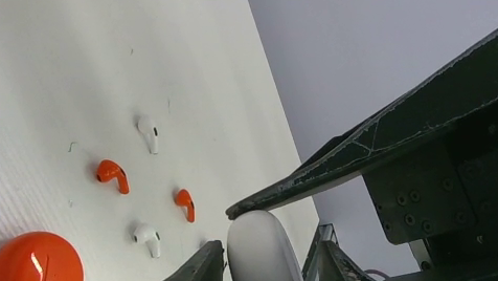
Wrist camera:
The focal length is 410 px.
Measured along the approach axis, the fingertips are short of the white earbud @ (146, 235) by 9.1 cm.
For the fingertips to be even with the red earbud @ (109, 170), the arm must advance 11.2 cm.
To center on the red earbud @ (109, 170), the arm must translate left.
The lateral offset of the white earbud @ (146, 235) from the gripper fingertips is 9.3 cm to the left.
